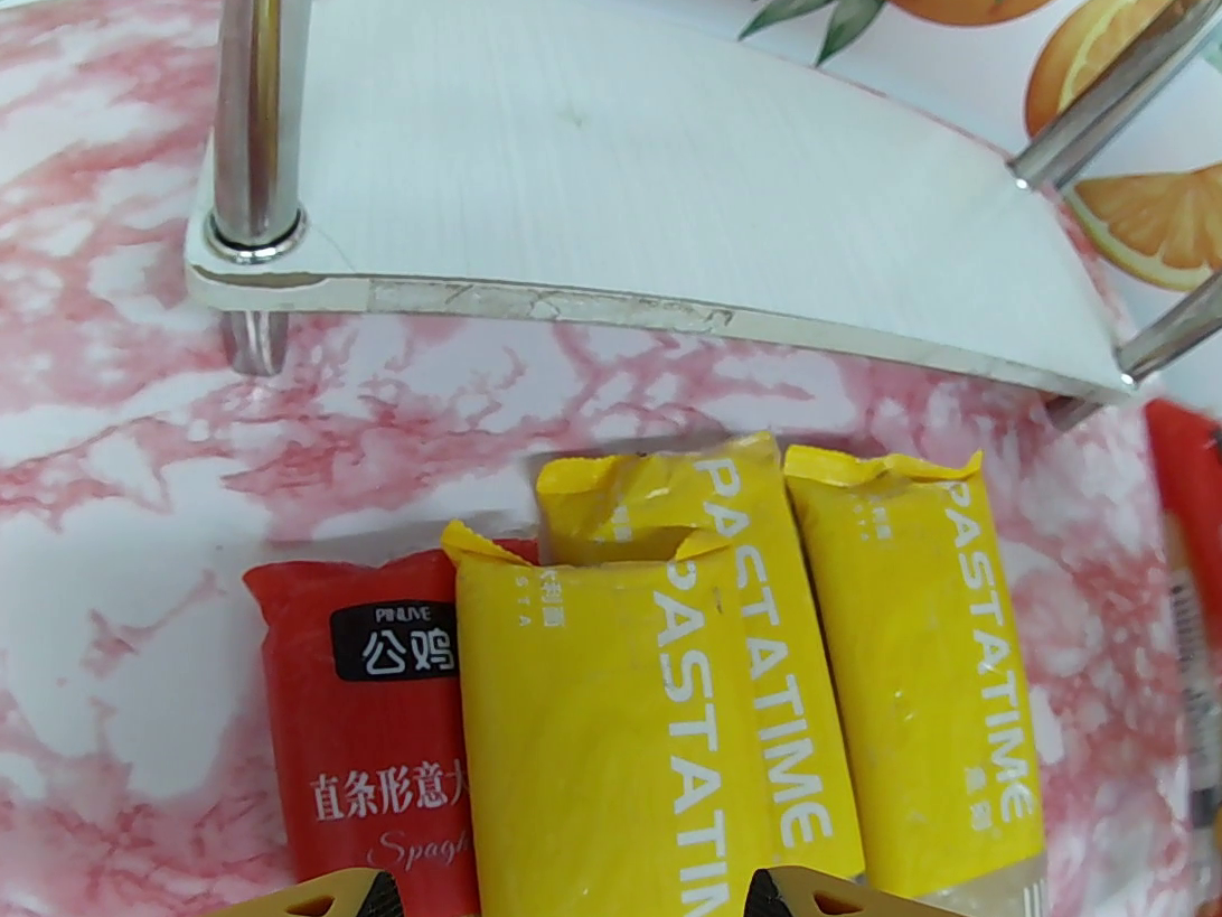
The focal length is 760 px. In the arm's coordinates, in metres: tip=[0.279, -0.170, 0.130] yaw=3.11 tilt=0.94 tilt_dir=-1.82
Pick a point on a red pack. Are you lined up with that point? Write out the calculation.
Red pack: at (359, 648)
Spot straight below the gripper: (422, 869)
Offset right in the image ≈ -0.019 m
Offset up in the image ≈ 0.056 m
Image right, in the arm's axes = (cos(yaw), sin(yaw)) = (cos(3.11), sin(3.11)) = (-1.000, 0.032)
Image up, in the arm's axes = (-sin(yaw), cos(yaw)) = (-0.032, -1.000)
Move = offset right * image right + offset up * image up = -0.019 * (-1.000, 0.032) + 0.056 * (-0.032, -1.000) = (0.017, -0.057) m
Goal = tip + move = (0.279, -0.170) + (0.017, -0.057) = (0.296, -0.227) m
Distance to move = sqrt(0.017^2 + (-0.057)^2) = 0.059 m
Lined up (within 0.02 m)? 0.059 >= 0.02, so no
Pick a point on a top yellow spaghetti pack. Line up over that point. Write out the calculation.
Top yellow spaghetti pack: at (901, 545)
Spot straight below the gripper: (422, 869)
Offset right in the image ≈ 0.152 m
Offset up in the image ≈ 0.099 m
Image right, in the arm's axes = (cos(yaw), sin(yaw)) = (cos(3.11), sin(3.11)) = (-1.000, 0.032)
Image up, in the arm's axes = (-sin(yaw), cos(yaw)) = (-0.032, -1.000)
Move = offset right * image right + offset up * image up = 0.152 * (-1.000, 0.032) + 0.099 * (-0.032, -1.000) = (-0.155, -0.094) m
Goal = tip + move = (0.279, -0.170) + (-0.155, -0.094) = (0.124, -0.264) m
Distance to move = sqrt((-0.155)^2 + (-0.094)^2) = 0.181 m
Lined up before moving (within 0.02 m)? 0.181 >= 0.02, so no
